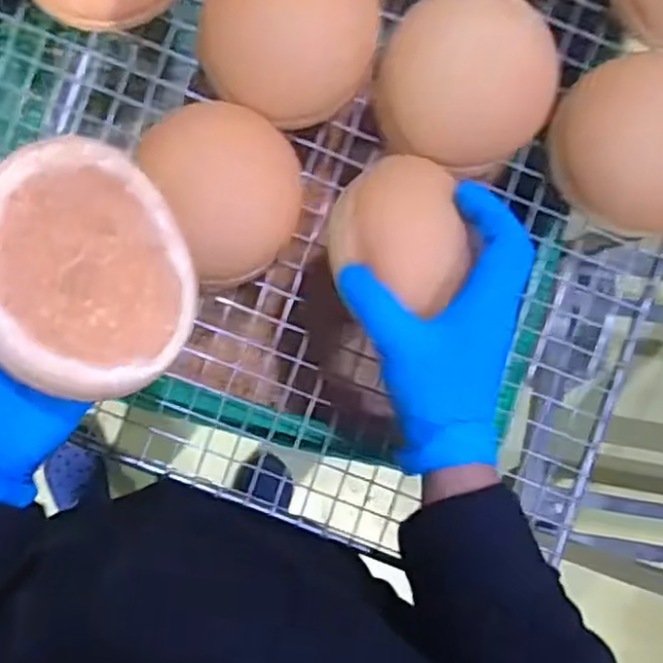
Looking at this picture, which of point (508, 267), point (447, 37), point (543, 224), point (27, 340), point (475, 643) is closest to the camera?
point (27, 340)

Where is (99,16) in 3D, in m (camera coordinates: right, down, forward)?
(-0.155, -0.198, 0.478)

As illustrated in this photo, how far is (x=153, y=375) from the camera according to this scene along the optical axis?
342 mm

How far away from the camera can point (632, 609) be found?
1222mm

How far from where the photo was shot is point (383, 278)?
1.458 ft

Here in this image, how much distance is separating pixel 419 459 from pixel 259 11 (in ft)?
1.004

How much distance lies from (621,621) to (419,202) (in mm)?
1061

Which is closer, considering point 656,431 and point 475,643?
point 475,643

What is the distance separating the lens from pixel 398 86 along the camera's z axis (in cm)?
51.9

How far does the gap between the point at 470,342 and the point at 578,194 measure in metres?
0.152

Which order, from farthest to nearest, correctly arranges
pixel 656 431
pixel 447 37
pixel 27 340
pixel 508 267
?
pixel 656 431
pixel 447 37
pixel 508 267
pixel 27 340

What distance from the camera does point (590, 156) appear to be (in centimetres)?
52.6

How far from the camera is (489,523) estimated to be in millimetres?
441

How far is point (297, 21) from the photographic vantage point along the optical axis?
1.650ft

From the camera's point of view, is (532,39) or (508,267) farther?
(532,39)

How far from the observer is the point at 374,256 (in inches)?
17.52

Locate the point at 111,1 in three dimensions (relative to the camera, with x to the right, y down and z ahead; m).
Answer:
(-0.146, -0.204, 0.475)

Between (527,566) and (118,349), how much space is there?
0.273m

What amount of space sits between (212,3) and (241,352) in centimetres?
23.7

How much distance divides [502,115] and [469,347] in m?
0.163

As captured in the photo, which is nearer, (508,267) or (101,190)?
(101,190)

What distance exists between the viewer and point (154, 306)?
34.7 cm

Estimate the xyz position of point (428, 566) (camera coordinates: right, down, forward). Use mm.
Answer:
(58, 151, 439)
